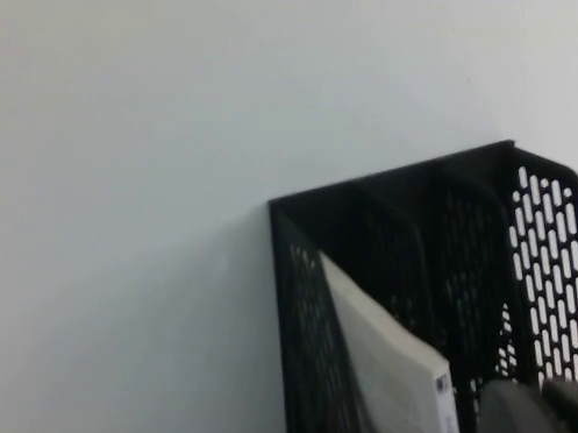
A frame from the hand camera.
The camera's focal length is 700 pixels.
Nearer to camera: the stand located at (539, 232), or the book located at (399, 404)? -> the book
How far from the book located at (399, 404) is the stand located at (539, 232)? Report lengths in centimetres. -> 30.4 cm
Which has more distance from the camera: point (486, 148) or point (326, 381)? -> point (486, 148)
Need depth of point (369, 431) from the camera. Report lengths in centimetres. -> 49.9 cm
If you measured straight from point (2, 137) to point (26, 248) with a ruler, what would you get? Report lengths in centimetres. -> 8.6 cm
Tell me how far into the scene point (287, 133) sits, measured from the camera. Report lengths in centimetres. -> 59.7 cm
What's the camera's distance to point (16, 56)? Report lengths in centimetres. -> 49.2 cm
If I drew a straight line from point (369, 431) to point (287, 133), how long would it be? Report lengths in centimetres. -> 25.1 cm
